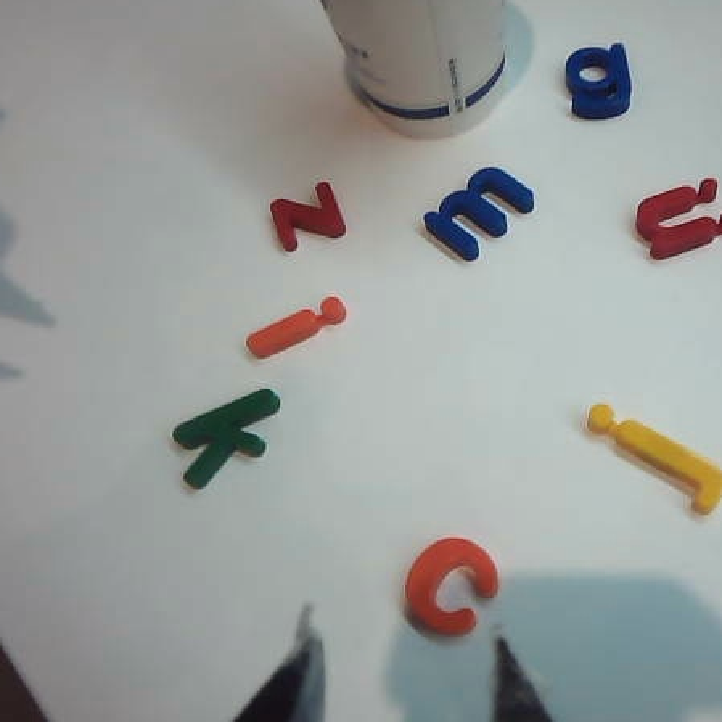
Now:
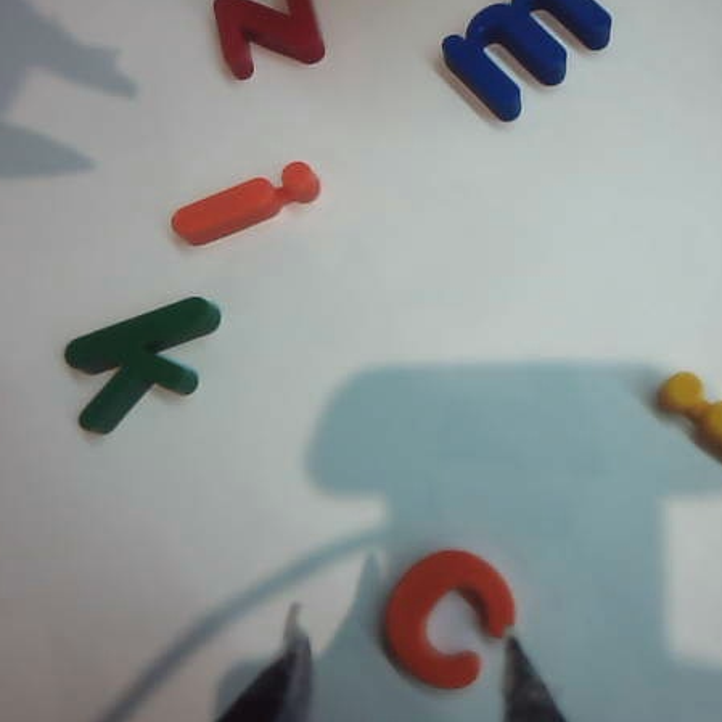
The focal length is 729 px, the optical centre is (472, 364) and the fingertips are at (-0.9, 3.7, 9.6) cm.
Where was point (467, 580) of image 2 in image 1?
[462, 559]
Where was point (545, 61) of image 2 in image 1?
[493, 223]
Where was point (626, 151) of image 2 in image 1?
[551, 273]
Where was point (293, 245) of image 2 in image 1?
[329, 351]
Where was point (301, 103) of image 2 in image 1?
[331, 263]
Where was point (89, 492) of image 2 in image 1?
[190, 529]
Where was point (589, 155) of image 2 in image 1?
[527, 277]
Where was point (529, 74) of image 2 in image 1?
[483, 231]
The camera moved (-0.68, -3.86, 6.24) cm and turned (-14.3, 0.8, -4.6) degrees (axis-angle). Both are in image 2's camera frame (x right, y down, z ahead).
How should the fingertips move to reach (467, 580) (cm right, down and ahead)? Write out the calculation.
Match in image 1: (462, 559)
Lens distortion: small
With the camera's turn undone = (462, 559) rotated by (14.3, -0.8, 4.6) degrees = (444, 371)
Disparity in y = 371 - 580 = -209 px
Pixels from centre = 371 - 364 = 7 px
Depth = (focal length · move down - pixels from centre · move ahead) / disparity = (729 · (-3.86) - 7 · 6.24) / (-209) = (-2813.94 - 43.68) / (-209) = -2857.62 / (-209) = 13.7 cm
Right of the camera = (x - centre x) · depth / focal length = (467 - 472) · 13.7 / 729 = -0.1 cm
Down from the camera = (y - centre y) · depth / focal length = (580 - 364) · 13.7 / 729 = 4.1 cm
Offset = (right, down, depth) - fingertips = (-0.1, 4.1, 13.7) - (-0.9, 3.7, 9.6) = (0.8, 0.4, 4.1) cm
Would the fingertips close on that exact spot? no
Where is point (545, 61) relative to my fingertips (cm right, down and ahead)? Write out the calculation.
Match in image 1: (493, 223)
Lens distortion: small
With the camera's turn undone = (493, 223) rotated by (14.3, -0.8, 4.6) degrees = (504, 23)
Disparity in x = 504 - 545 = -41 px
Pixels from centre = 504 - 472 = 32 px
Depth = (focal length · move right - pixels from centre · move ahead) / disparity = (729 · (-0.68) - 32 · 6.24) / (-41) = (-495.72 - 199.68) / (-41) = -695.4 / (-41) = 17.0 cm
Right of the camera = (x - centre x) · depth / focal length = (545 - 472) · 17.0 / 729 = 1.7 cm
Down from the camera = (y - centre y) · depth / focal length = (61 - 364) · 17.0 / 729 = -7.1 cm
Offset = (right, down, depth) - fingertips = (1.7, -7.1, 17.0) - (-0.9, 3.7, 9.6) = (2.6, -10.8, 7.4) cm
Would the fingertips close on that exact spot? no
